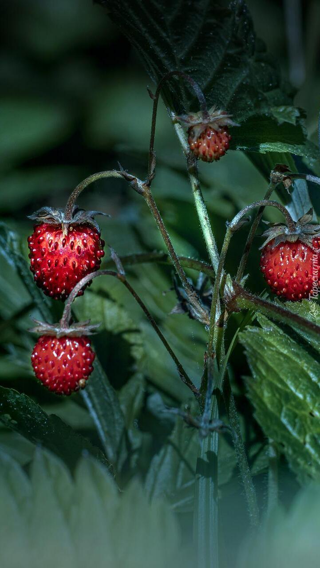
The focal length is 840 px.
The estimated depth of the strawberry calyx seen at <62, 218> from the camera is 136 mm.
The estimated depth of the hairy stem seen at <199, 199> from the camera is 135 mm.
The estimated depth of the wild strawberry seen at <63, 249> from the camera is 135 mm.
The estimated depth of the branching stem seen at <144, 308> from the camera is 131 mm.
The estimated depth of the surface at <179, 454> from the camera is 155 mm.
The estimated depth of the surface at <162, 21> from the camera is 126 mm.
